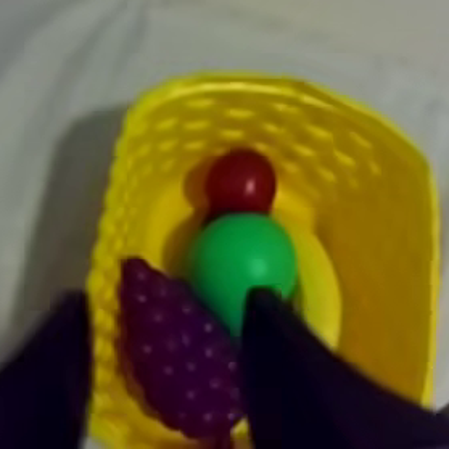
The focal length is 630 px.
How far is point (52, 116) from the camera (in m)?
0.484
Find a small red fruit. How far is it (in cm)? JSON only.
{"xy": [242, 181], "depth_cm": 42.3}
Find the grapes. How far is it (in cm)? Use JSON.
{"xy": [177, 351], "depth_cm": 31.9}
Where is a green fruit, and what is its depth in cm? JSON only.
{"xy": [245, 264], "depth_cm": 38.0}
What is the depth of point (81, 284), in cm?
42.9
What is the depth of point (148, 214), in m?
0.436
